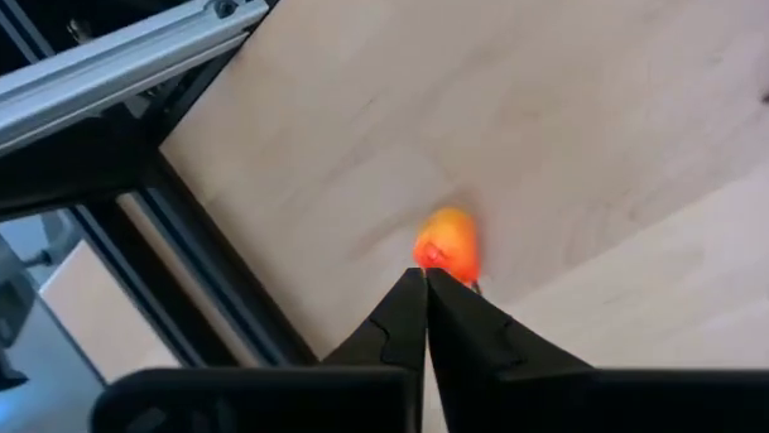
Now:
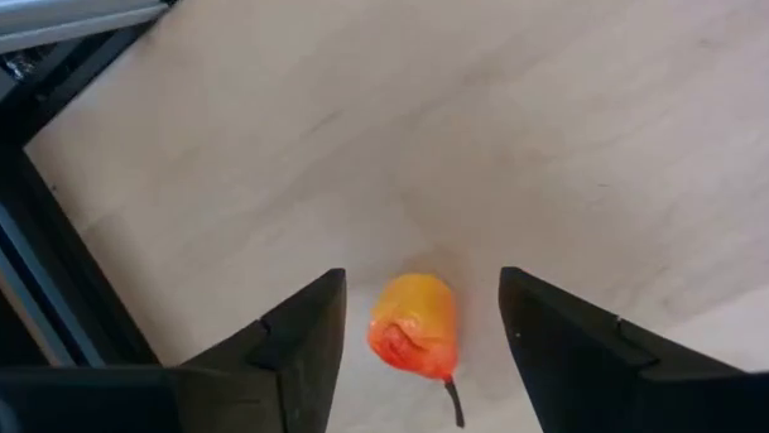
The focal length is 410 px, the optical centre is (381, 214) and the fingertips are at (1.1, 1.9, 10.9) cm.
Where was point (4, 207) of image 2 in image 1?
[157, 190]
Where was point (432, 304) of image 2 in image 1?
[457, 228]
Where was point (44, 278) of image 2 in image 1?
[194, 243]
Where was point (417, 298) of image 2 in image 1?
[445, 225]
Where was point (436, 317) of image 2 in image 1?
[459, 236]
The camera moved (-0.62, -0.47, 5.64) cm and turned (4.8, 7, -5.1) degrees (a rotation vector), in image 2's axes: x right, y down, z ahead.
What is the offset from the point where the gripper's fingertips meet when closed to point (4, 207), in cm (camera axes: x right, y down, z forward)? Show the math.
In image 1: (157, 190)
Lens distortion: small
Without the rotation = (157, 190) rotated by (-4.8, -7, 5.1) degrees = (90, 200)
Shift in x = 90 - 4 = 86 px
Pixels from centre = 90 - 381 = -291 px
Depth = (focal length × move right - pixels from centre × move ahead) / shift = (410 × (-0.62) - (-291) × 5.64) / 86 = (-254.2 - (-1641.24)) / 86 = 1387.04 / 86 = 16.1 cm
Right of the camera ≈ -15.0 cm
Down from the camera ≈ -0.3 cm
Offset = (right, down, depth) - fingertips = (-15.0, -0.3, 16.1) - (1.1, 1.9, 10.9) = (-16.1, -2.2, 5.2) cm
Would closing now pinch that exact spot? no
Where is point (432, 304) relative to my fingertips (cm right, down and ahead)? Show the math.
In image 1: (457, 228)
Lens distortion: small
Without the rotation = (457, 228) rotated by (-4.8, -7, 5.1) degrees = (403, 267)
Shift in y = 267 - 304 = -37 px
Pixels from centre = 267 - 214 = 53 px
Depth = (focal length × move down - pixels from centre × move ahead) / shift = (410 × (-0.47) - 53 × 5.64) / (-37) = (-192.7 - 298.92) / (-37) = -491.62 / (-37) = 13.3 cm
Right of the camera = (x - centre x) × depth / focal length = (432 - 381) × 13.3 / 410 = 1.7 cm
Down from the camera = (y - centre y) × depth / focal length = (304 - 214) × 13.3 / 410 = 2.9 cm
Offset = (right, down, depth) - fingertips = (1.7, 2.9, 13.3) - (1.1, 1.9, 10.9) = (0.6, 1.0, 2.4) cm
Would closing now pinch that exact spot? no
